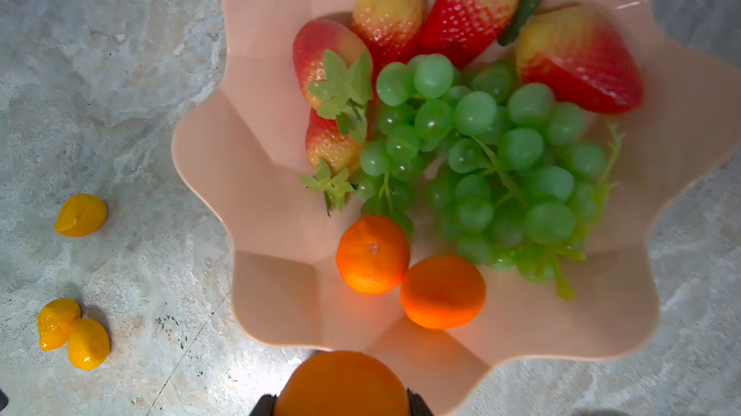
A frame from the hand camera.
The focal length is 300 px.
> In the robot's view, is the small orange fruit at pixel <372, 255> narrower than 6 cm? Answer yes or no.
yes
> Keeping the small orange fruit at pixel <372, 255> where it is, which way must the fruit bowl at pixel <237, 141> be moved to reach it, right or left?
right
> Direction in the image for moving the small orange fruit at pixel <372, 255> to the fruit bowl at pixel <237, 141>? Answer up or down.
up
